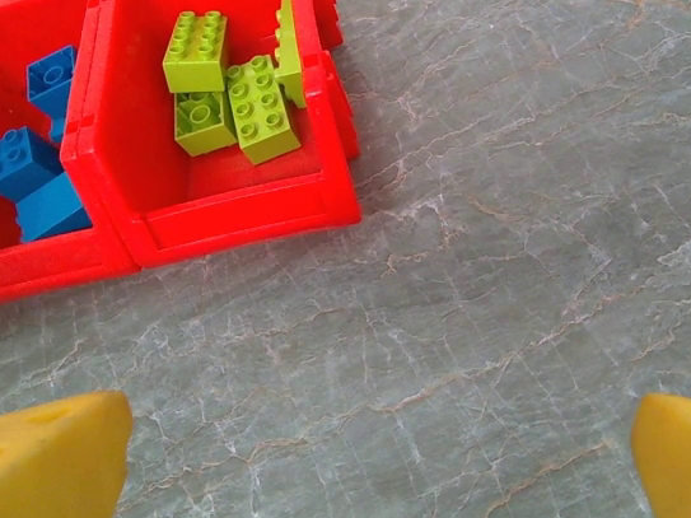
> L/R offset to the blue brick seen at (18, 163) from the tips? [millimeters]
215 mm to the left
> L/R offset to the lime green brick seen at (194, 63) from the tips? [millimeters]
107 mm to the left
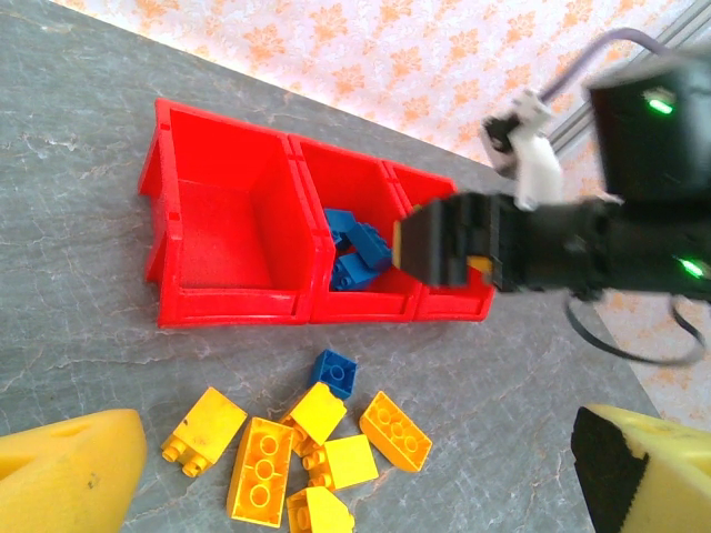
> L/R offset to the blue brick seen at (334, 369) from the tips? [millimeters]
17 mm to the left
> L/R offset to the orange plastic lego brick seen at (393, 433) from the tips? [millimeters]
32 mm to the right
